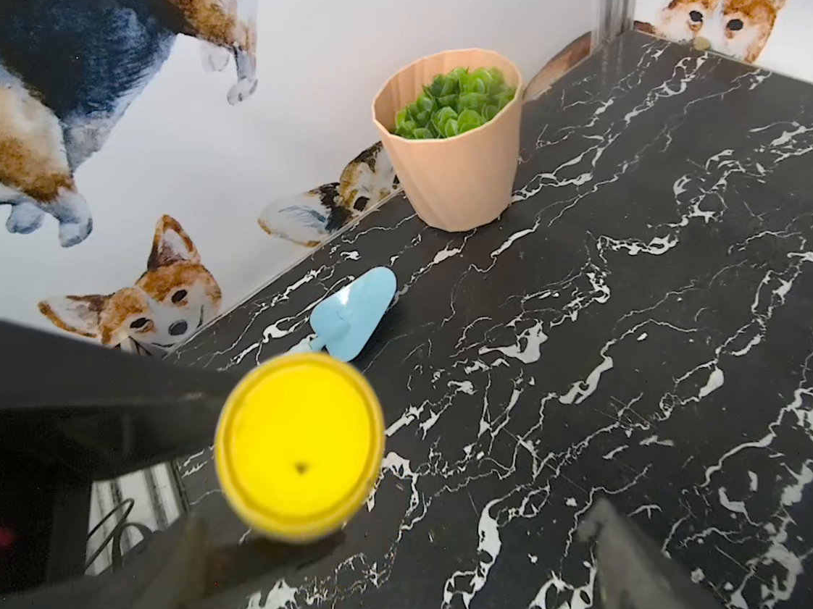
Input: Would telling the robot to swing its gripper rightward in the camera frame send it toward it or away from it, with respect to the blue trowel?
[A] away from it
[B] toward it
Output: A
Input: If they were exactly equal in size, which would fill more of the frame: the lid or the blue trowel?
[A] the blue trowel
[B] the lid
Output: B
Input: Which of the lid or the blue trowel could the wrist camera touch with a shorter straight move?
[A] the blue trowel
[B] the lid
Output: B
